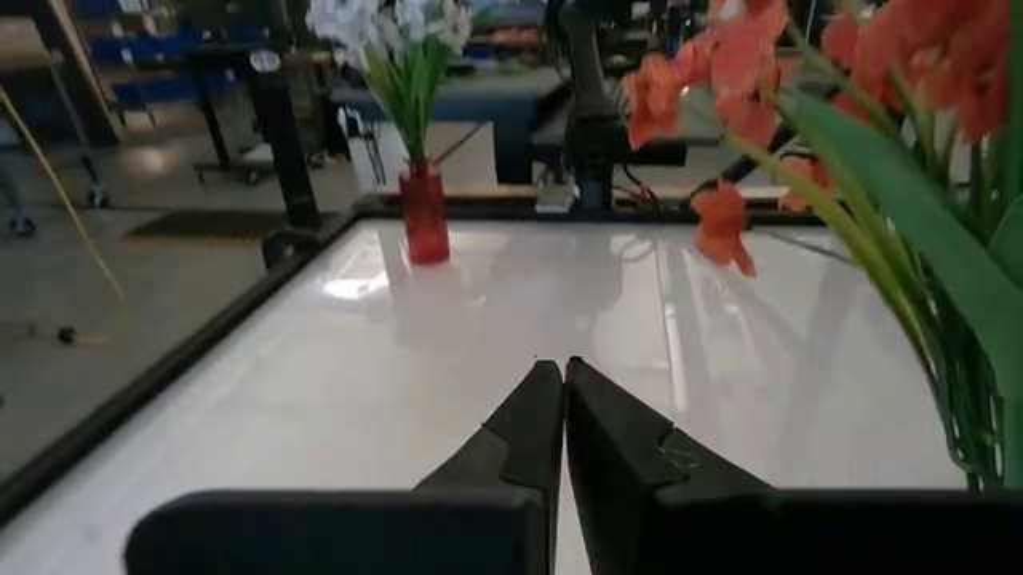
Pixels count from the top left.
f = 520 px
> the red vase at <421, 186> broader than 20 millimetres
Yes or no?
Yes
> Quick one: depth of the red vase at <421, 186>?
Approx. 613 millimetres
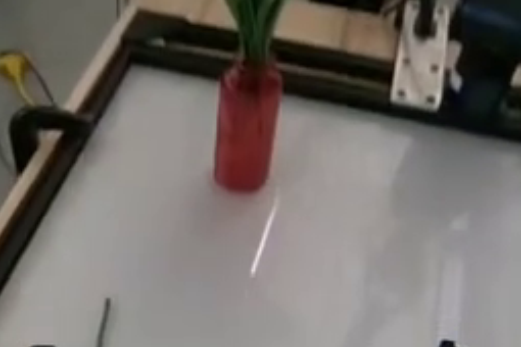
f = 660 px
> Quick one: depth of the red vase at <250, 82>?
Approx. 532 millimetres
